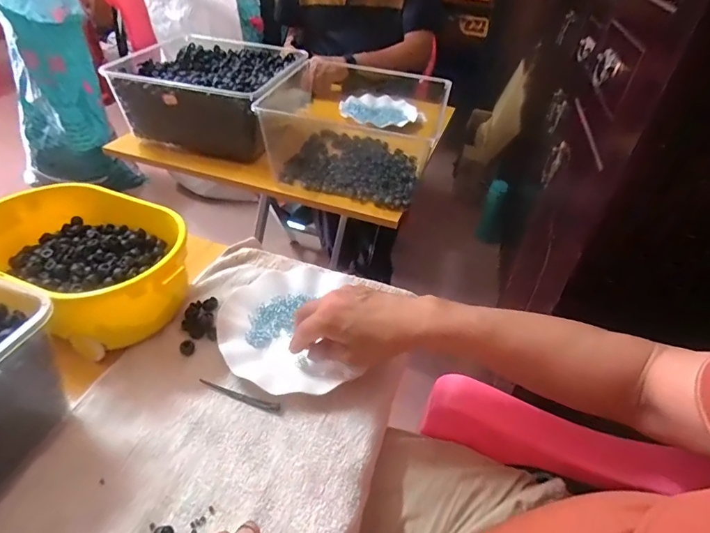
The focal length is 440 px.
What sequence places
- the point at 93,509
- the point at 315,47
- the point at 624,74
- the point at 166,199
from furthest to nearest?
the point at 166,199
the point at 315,47
the point at 624,74
the point at 93,509

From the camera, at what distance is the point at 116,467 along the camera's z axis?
0.386 metres

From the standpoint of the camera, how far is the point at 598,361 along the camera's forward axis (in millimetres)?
415

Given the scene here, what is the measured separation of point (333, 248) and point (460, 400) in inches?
30.32

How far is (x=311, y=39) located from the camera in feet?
4.652

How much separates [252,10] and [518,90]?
104.4cm

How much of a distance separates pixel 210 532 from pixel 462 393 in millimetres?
269

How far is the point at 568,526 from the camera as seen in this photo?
1.009ft

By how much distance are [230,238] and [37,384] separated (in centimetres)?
143.8

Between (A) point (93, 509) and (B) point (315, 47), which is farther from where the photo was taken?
(B) point (315, 47)

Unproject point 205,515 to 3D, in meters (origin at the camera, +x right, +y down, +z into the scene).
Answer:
(-0.124, 0.206, 0.363)

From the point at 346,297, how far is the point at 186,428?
0.642 feet

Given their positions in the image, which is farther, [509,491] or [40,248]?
[40,248]

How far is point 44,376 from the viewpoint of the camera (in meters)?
0.409

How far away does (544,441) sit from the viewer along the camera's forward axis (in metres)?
0.447

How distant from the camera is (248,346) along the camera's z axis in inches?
19.14

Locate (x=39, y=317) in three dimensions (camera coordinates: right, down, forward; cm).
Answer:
(-24.0, 3.9, 33.2)

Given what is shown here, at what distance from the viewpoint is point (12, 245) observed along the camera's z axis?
53.1 cm

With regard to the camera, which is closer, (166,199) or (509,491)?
(509,491)

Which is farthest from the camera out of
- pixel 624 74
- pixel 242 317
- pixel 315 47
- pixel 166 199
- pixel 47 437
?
pixel 166 199

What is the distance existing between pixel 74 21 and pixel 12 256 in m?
1.052

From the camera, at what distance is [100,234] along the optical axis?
0.530m

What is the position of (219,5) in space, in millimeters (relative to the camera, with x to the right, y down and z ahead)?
(-407, -781, 1308)
